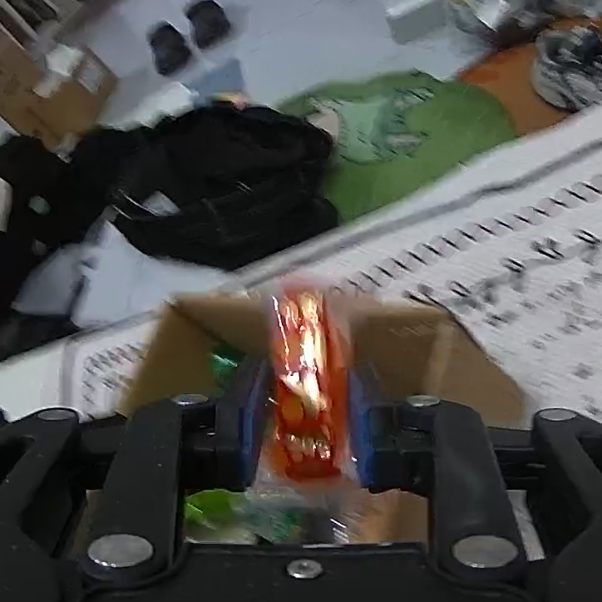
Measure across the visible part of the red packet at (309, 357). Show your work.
Physical size ≈ 4.1 cm
Edges: (307, 482), (311, 290)
Size in pixels = √((311 − 307)² + (482 − 290)²) = 192 px
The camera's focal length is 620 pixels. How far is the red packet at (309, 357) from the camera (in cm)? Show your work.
Distance from the camera = focal length × physical size / size in pixels = 620 × 4.1 / 192 = 13.2 cm
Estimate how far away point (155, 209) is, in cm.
97.8
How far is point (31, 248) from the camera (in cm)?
133.9
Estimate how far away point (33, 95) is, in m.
1.799
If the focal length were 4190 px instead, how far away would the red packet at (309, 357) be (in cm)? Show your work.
Distance from the camera = focal length × physical size / size in pixels = 4190 × 4.1 / 192 = 89.5 cm
